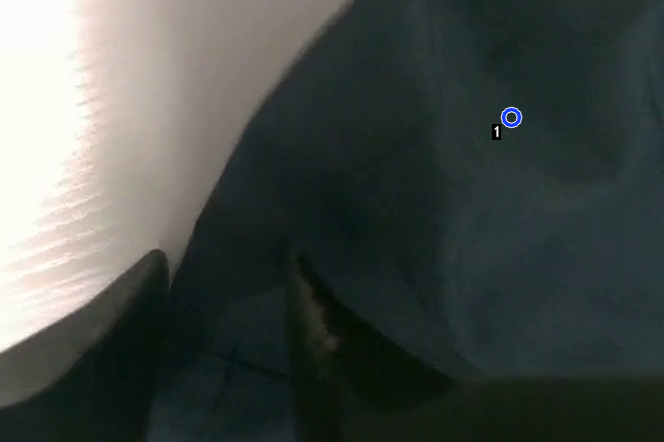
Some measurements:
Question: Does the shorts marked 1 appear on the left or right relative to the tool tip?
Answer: right

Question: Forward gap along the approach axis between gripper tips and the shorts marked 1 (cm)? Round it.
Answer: 2 centimetres

